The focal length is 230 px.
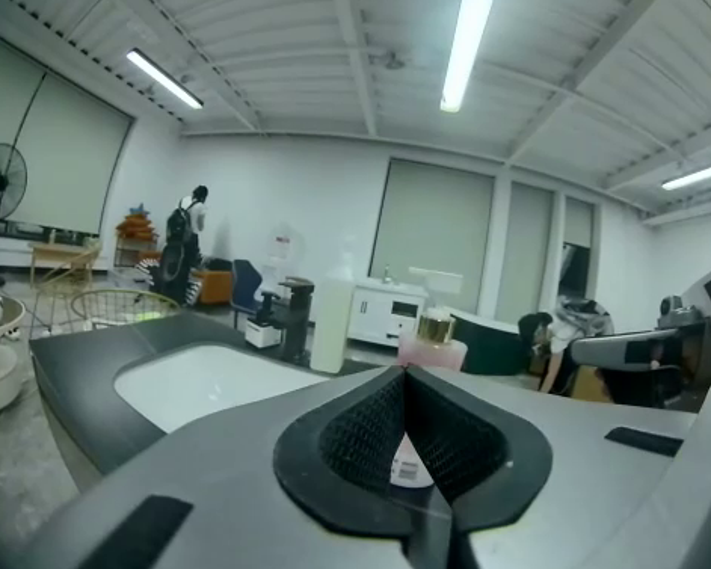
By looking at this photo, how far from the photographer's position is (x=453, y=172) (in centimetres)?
287.8

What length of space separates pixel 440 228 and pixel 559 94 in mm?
2166

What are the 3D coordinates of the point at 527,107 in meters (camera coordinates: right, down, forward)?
(1.755, -1.865, 1.549)

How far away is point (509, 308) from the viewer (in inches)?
110.10

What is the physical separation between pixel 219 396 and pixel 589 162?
163.50 inches

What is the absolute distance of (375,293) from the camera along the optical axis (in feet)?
8.26

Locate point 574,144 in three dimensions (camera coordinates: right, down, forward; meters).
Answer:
(2.660, -1.715, 1.700)

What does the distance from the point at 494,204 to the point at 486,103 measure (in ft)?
4.67

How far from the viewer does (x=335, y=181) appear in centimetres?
312.2

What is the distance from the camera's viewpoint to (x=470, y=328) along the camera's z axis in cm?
220.1

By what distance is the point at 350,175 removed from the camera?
10.120ft

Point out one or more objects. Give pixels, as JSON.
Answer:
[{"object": "bottle", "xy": [433, 334]}]

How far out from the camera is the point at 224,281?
3170mm

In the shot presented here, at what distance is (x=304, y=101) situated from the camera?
2500 millimetres

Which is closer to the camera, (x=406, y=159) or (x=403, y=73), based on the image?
(x=403, y=73)

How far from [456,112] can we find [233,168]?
347.2 cm

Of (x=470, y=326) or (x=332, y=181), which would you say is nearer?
(x=470, y=326)

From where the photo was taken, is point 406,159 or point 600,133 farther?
point 406,159
